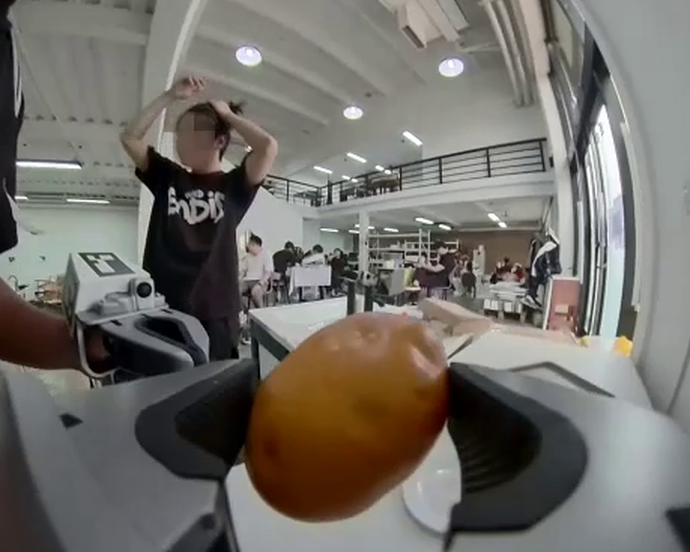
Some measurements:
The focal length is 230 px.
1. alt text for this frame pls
Gripper holding potato-like object in workshop
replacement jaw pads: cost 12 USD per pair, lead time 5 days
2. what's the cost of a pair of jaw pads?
A pair of jaw pads costs 12 USD.
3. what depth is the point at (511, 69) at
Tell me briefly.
Depth: 8.8 ft.
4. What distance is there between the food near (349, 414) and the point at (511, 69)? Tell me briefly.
Looks like 18.7 ft.
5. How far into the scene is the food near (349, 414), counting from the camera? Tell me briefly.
Around 0.2 ft.
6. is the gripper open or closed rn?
It's closed around an object, with the jaws held apart by it.
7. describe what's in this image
A gripper holds a brownish-orange, potato-like object over a white table in a busy workshop, with a person in a black T-shirt standing behind with arms raised.
